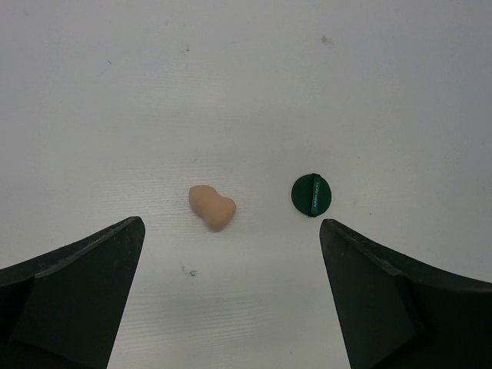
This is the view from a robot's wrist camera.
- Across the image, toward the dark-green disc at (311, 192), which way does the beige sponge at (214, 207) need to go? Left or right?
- right
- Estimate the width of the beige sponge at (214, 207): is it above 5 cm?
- no
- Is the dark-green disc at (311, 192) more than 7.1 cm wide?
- no
